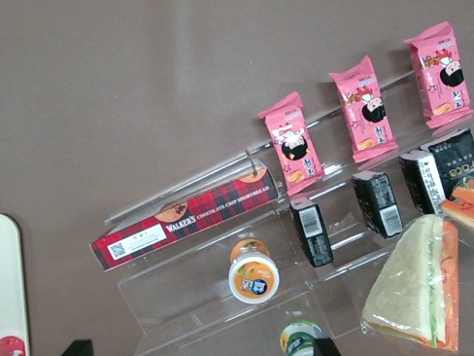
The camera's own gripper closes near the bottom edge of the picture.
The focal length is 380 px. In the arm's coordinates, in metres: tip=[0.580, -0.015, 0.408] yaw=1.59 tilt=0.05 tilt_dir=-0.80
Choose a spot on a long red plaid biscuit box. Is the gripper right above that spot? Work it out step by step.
Long red plaid biscuit box: pixel (125, 242)
Going straight down, the gripper lands at: (232, 217)
Offset right in the image ≈ -0.133 m
Offset up in the image ≈ -0.028 m
Image right, in the arm's axes = (cos(yaw), sin(yaw)) = (cos(1.59), sin(1.59)) = (-0.019, 1.000)
Image up, in the arm's axes = (-sin(yaw), cos(yaw)) = (-1.000, -0.019)
Move = offset right × image right + offset up × image up = -0.133 × (-0.019, 1.000) + (-0.028) × (-1.000, -0.019) = (0.031, -0.132) m
Target = tip + move = (0.580, -0.015) + (0.031, -0.132) = (0.611, -0.147) m
Distance to move = √(0.031² + (-0.132)²) = 0.136 m
Lined up (within 0.02 m)? 0.136 ≥ 0.02, so no
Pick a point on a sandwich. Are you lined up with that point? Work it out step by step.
Sandwich: pixel (413, 301)
Going straight down, the gripper lands at: (232, 217)
Offset right in the image ≈ 0.170 m
Offset up in the image ≈ -0.061 m
Image right, in the arm's axes = (cos(yaw), sin(yaw)) = (cos(1.59), sin(1.59)) = (-0.019, 1.000)
Image up, in the arm's axes = (-sin(yaw), cos(yaw)) = (-1.000, -0.019)
Move = offset right × image right + offset up × image up = 0.170 × (-0.019, 1.000) + (-0.061) × (-1.000, -0.019) = (0.058, 0.171) m
Target = tip + move = (0.580, -0.015) + (0.058, 0.171) = (0.638, 0.156) m
Distance to move = √(0.058² + 0.171²) = 0.181 m
Lined up (within 0.02 m)? 0.181 ≥ 0.02, so no
